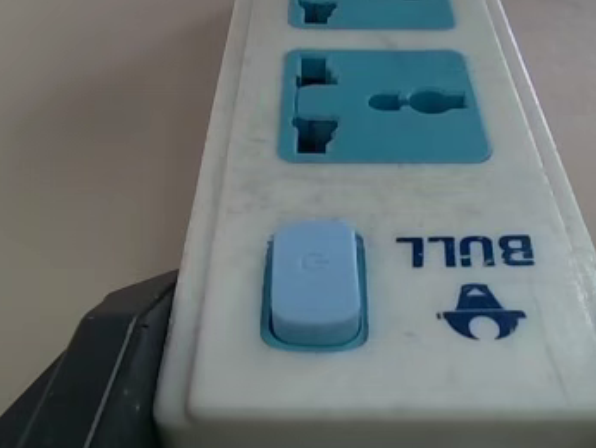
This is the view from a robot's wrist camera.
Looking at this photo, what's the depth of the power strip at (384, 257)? 3.5 inches
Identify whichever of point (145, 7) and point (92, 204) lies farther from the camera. Point (145, 7)
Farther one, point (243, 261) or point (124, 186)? Point (124, 186)
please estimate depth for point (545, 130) 4.2 inches
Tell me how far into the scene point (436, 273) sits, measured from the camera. 3.4 inches
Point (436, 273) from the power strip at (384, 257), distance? 0.3 inches
